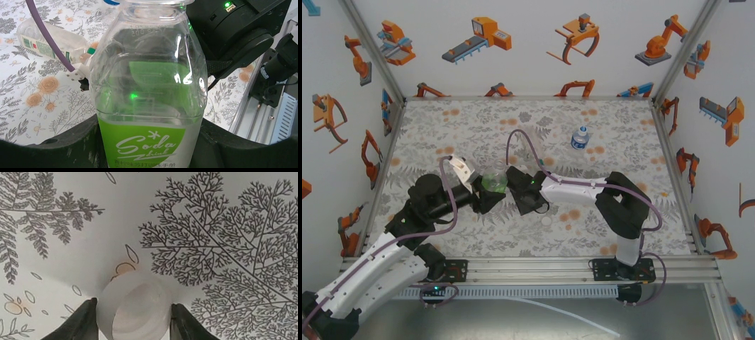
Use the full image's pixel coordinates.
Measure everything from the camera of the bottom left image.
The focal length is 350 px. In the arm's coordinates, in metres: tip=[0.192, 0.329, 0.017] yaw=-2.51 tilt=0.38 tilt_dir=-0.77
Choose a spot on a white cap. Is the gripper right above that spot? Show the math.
White cap: pixel (135, 312)
Where the gripper would land: (135, 311)
Offset right in the picture ≈ 0.000 m
Offset up in the picture ≈ 0.000 m
Picture right, in the arm's axes = (cos(yaw), sin(yaw)) = (cos(-2.51), sin(-2.51)) = (-0.807, -0.590)
Picture up, in the arm's axes = (-sin(yaw), cos(yaw)) = (0.590, -0.807)
Move = offset right × picture right + offset up × picture up = 0.000 × (-0.807, -0.590) + 0.000 × (0.590, -0.807) = (0.000, 0.000) m
New position = tip + move = (0.192, 0.329) + (0.000, 0.000) = (0.192, 0.329) m
Distance to move = √(0.000² + 0.000²) = 0.000 m
Lined up (within 0.02 m)? 0.000 < 0.02, so yes
